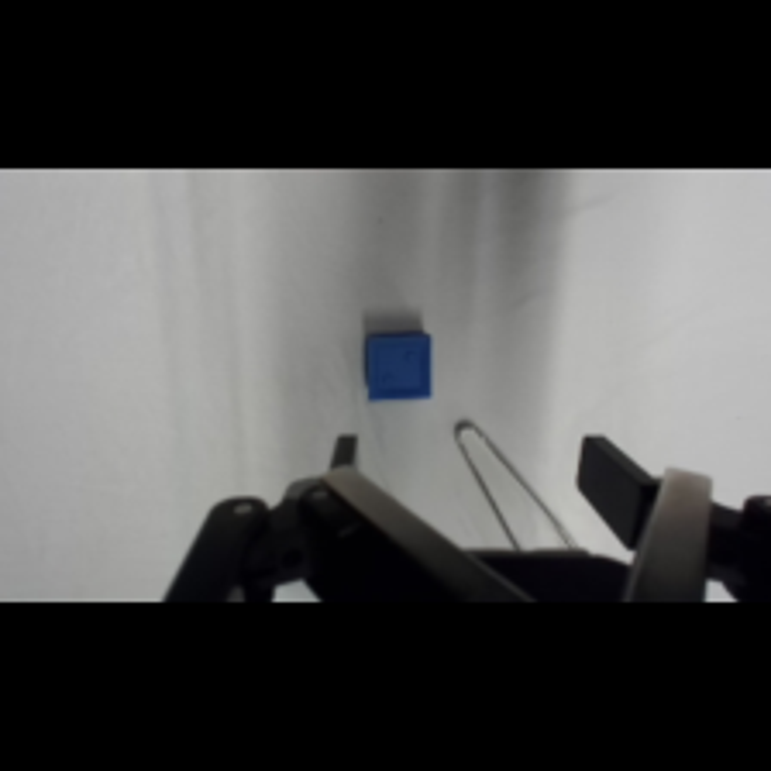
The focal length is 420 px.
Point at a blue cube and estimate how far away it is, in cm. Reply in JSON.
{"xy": [397, 366], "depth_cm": 36.7}
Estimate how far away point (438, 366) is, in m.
0.416
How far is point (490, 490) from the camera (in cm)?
44.6
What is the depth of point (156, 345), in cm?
39.4
